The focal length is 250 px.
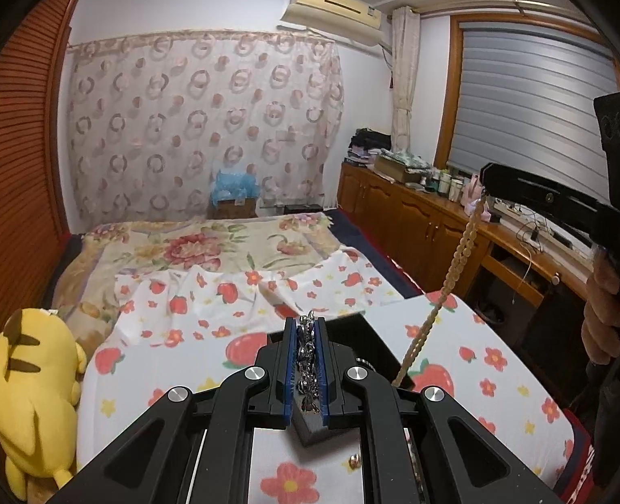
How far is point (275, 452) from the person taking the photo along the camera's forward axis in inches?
7.63

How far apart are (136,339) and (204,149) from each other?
1600 mm

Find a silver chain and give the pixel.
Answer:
[306, 352]

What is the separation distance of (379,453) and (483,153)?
2020 millimetres

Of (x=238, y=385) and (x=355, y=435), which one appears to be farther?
(x=355, y=435)

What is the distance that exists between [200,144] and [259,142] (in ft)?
1.567

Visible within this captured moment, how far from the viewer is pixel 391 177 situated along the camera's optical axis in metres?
1.740

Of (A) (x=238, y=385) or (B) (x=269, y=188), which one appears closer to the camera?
(A) (x=238, y=385)

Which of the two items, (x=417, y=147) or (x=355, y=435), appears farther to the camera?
(x=417, y=147)

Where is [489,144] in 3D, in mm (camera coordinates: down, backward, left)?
(-801, -1344, -1303)

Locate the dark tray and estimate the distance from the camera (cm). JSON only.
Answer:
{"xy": [371, 340], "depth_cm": 29.7}

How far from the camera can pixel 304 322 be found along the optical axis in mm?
117

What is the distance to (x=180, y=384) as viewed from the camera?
242 millimetres

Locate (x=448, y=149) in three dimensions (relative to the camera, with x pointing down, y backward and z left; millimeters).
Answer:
(-842, -1670, -1115)

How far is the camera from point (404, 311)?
419 mm

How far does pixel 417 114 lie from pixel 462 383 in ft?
7.175

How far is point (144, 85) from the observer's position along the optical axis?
1.202m

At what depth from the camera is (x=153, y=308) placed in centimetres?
64.3

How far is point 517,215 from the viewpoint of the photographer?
47.15 inches
